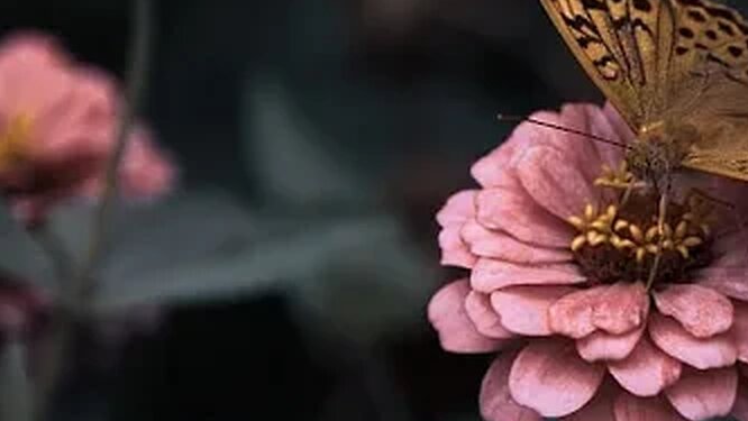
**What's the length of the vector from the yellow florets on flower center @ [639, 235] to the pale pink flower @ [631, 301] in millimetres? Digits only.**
16

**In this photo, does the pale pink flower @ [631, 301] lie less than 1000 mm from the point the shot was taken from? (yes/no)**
Yes

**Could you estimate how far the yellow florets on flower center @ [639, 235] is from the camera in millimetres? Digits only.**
454

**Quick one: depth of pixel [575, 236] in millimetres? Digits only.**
457

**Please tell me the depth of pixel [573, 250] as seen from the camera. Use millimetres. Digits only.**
455

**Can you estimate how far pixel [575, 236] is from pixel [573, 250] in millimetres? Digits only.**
3

